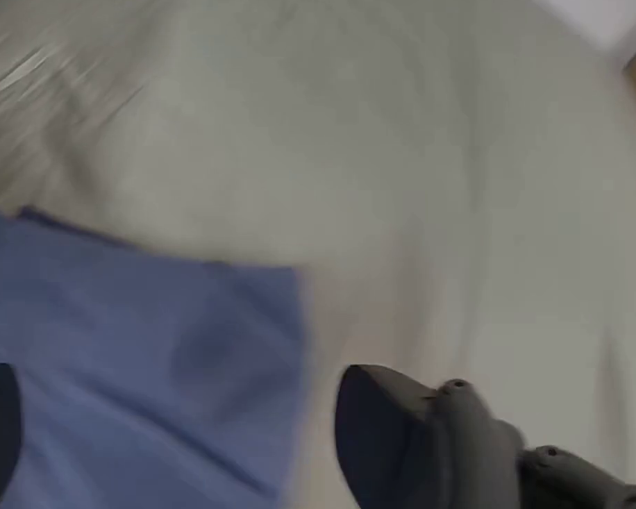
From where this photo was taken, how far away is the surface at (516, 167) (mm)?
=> 425 mm
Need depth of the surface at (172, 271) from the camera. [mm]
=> 224 mm
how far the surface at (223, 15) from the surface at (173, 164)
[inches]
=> 7.4 in
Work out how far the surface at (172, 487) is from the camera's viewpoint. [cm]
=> 18.3 cm
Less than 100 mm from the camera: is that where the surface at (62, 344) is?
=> no
